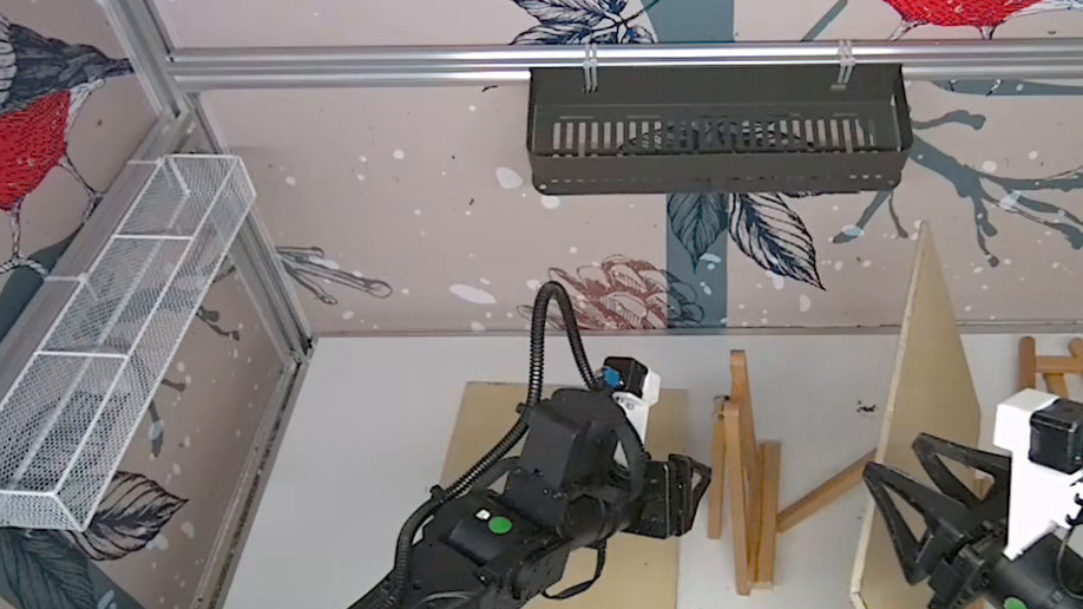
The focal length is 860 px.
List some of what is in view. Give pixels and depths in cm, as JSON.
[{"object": "black hanging basket", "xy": [800, 129], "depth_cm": 95.4}, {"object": "white wire mesh basket", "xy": [44, 456], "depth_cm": 71.1}]
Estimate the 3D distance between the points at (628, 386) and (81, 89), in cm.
63.4
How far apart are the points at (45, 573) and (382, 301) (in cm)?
56.1
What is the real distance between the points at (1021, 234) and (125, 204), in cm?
106.0
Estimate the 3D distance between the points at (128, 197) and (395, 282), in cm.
38.7
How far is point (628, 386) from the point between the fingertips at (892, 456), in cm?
22.7
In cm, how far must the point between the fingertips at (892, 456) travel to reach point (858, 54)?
53.8
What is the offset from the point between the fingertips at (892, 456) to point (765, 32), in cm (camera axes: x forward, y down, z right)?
37.6, -44.8, -4.0
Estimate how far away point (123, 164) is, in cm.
89.7
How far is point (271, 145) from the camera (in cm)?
103.8
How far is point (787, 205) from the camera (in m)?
1.131
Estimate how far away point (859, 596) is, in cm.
62.6
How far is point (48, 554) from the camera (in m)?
0.797
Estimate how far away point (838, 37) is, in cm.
93.9
